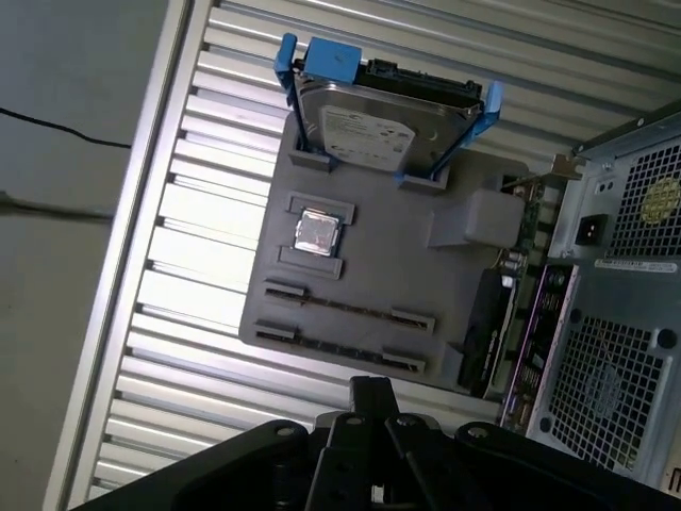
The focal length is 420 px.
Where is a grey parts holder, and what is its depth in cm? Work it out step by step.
Location: (384, 306)
Edges: (357, 368), (398, 180)
Apparent size = √((398 − 357)² + (368 − 180)²) = 192 px
Physical size ≈ 16.5 cm
Distance = focal length × physical size ÷ apparent size = 420 × 16.5 ÷ 192 = 36.1 cm
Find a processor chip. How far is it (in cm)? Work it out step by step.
Location: (317, 228)
Edges: (296, 227), (337, 237)
Apparent size = √((337 − 296)² + (237 − 227)²) = 42 px
Physical size ≈ 3.5 cm
Distance = focal length × physical size ÷ apparent size = 420 × 3.5 ÷ 42 = 35.0 cm
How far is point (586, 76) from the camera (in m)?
0.370
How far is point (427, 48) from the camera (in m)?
0.369
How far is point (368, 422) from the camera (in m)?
0.115
